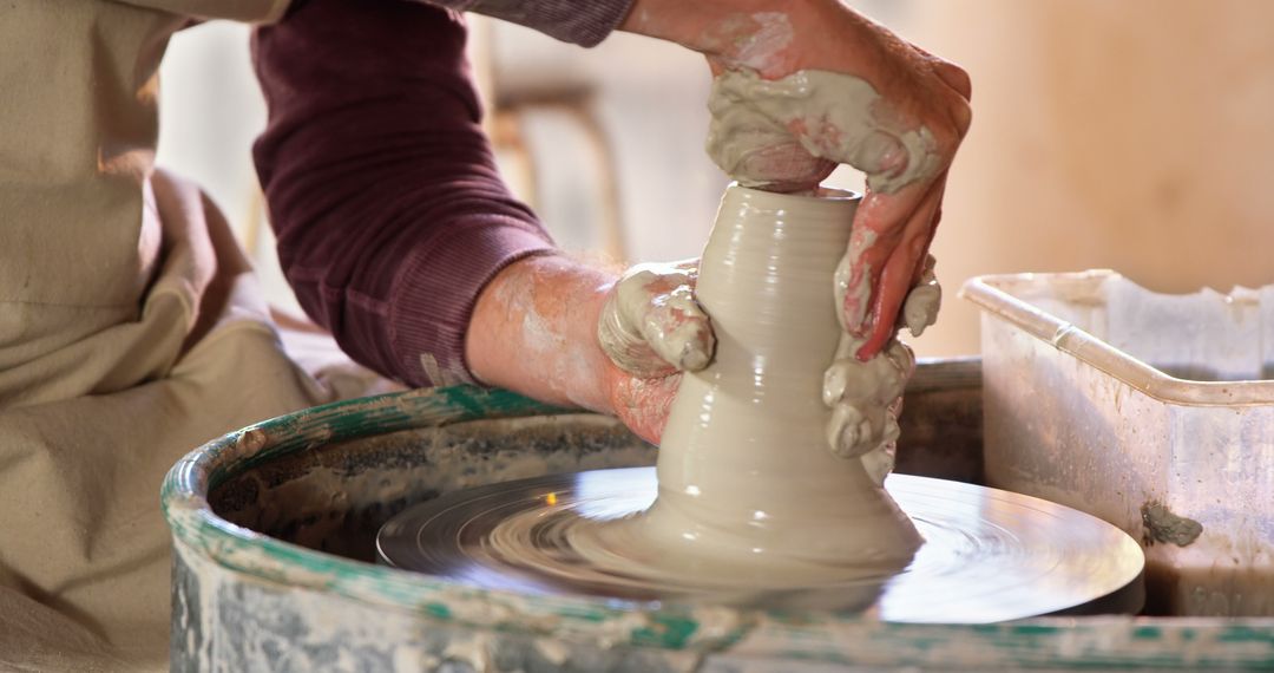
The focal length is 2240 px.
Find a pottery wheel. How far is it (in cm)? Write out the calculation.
Position in the image: (930, 589)
Edges: (382, 531), (1141, 570)
Apparent size = √((1141 − 382)² + (570 − 531)²) = 760 px
Physical size ≈ 31.2 cm
Depth = focal length × physical size ÷ apparent size = 2240 × 31.2 ÷ 760 = 92.0 cm
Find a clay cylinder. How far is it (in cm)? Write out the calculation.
Position in the image: (770, 407)
Edges: (763, 580), (767, 194)
Apparent size = √((767 − 763)² + (580 − 194)²) = 386 px
Physical size ≈ 15.8 cm
Depth = focal length × physical size ÷ apparent size = 2240 × 15.8 ÷ 386 = 91.7 cm
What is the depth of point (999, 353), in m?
1.125
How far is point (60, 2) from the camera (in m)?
1.062
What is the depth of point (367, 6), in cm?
123.4
